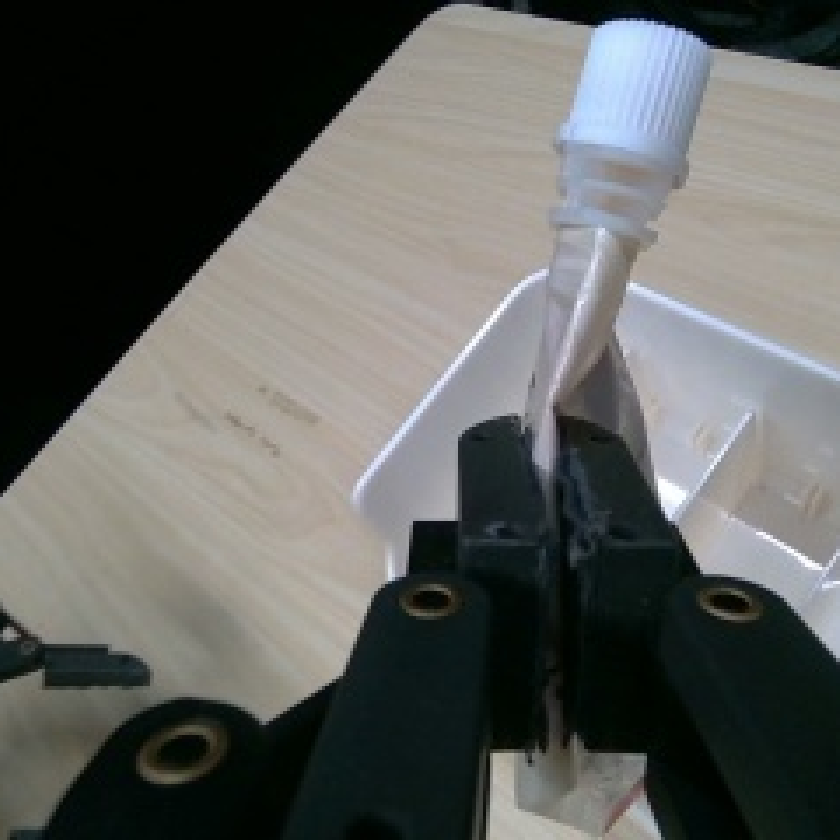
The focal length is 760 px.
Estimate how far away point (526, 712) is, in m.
0.078
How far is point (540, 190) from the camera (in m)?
0.434
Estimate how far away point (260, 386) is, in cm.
44.0
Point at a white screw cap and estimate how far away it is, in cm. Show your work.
Location: (645, 68)
Opposite edges: (583, 74), (699, 113)
Span in pixels = √((699 - 583)² + (113 - 74)²) = 122 px
Real span ≈ 1.4 cm
Distance from the camera = focal length · real span / span in pixels = 760 · 1.4 / 122 = 8.7 cm
